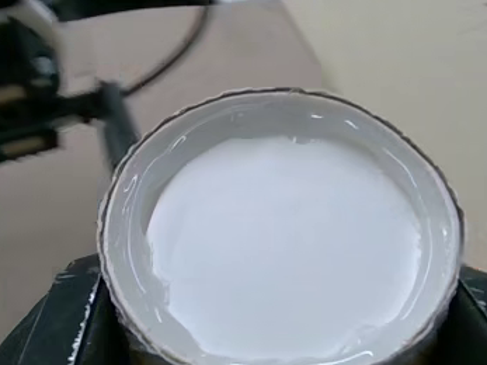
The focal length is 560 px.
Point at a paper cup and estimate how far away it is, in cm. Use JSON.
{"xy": [282, 315], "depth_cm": 7.8}
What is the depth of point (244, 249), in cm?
8.3
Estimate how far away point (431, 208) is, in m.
0.083
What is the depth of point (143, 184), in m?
0.087
